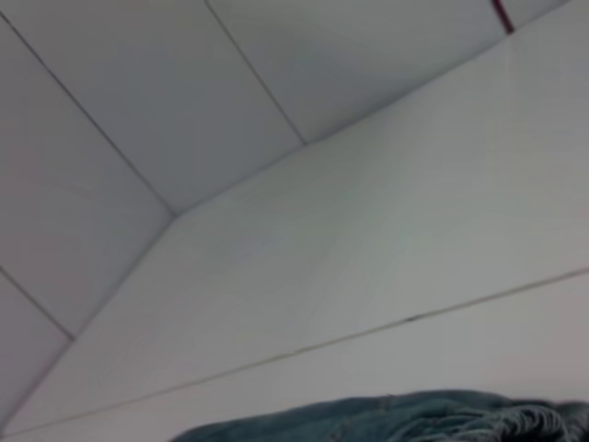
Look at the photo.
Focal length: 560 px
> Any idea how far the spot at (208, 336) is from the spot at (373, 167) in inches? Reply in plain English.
Roughly 12.2in.
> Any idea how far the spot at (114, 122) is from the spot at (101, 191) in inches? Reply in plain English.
Roughly 5.1in.
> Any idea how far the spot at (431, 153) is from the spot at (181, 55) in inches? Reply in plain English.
Roughly 19.2in.
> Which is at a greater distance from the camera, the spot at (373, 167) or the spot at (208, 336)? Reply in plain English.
The spot at (373, 167).
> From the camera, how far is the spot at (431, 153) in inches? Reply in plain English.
26.3in.
